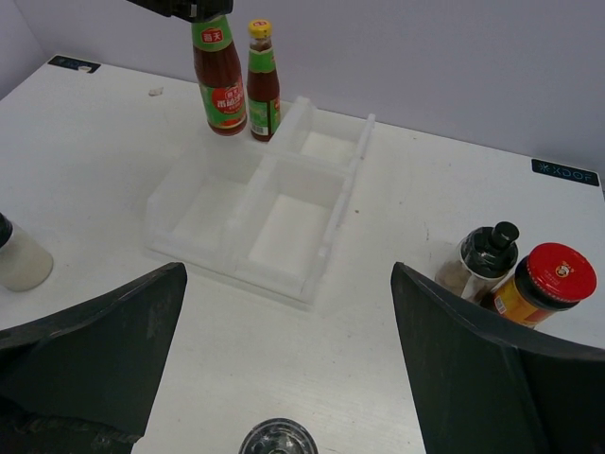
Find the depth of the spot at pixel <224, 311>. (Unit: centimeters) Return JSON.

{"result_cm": 48.0}

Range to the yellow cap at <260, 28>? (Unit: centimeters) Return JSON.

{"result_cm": 50.4}

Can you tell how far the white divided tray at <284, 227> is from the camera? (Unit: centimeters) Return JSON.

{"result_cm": 55.4}

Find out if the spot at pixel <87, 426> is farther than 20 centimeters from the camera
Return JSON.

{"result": false}

